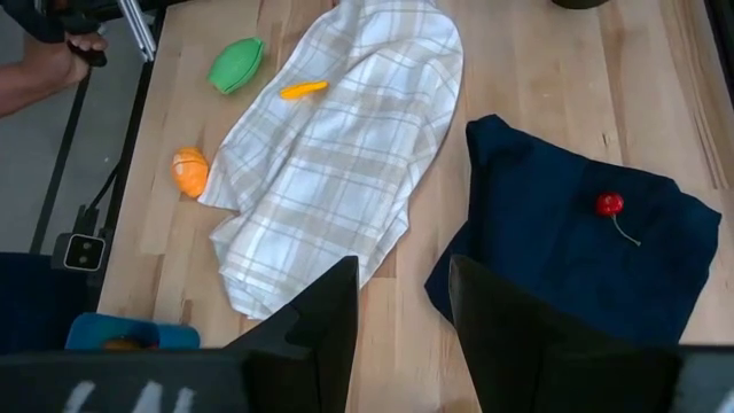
Prompt: Compare the depth of point [389, 396] and point [127, 216]; which is closer to the camera?
Response: Point [389, 396].

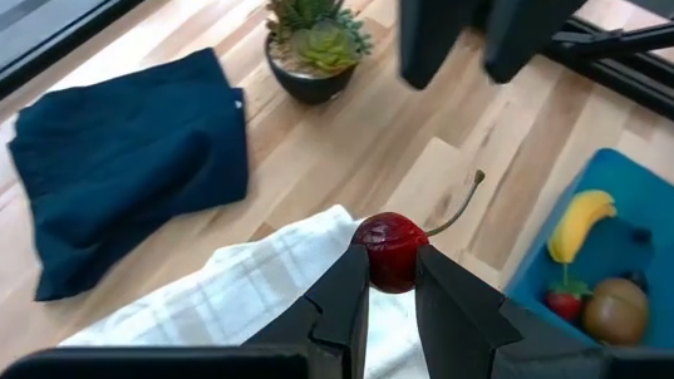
Prompt: Compare the depth of point [590, 102] and point [412, 310]; which is closer to the camera?
Response: Point [412, 310].

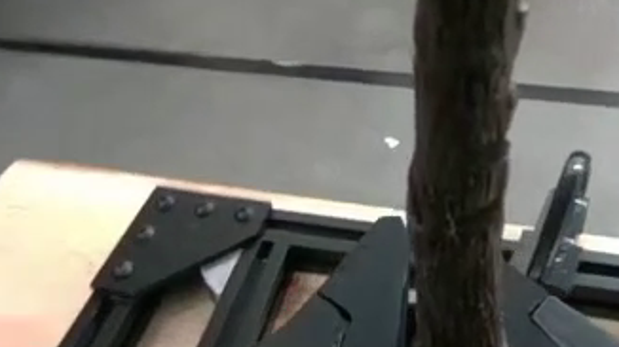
Prompt: Compare the depth of point [78, 2] and point [52, 73]; which is closer to the camera?
Response: Point [52, 73].

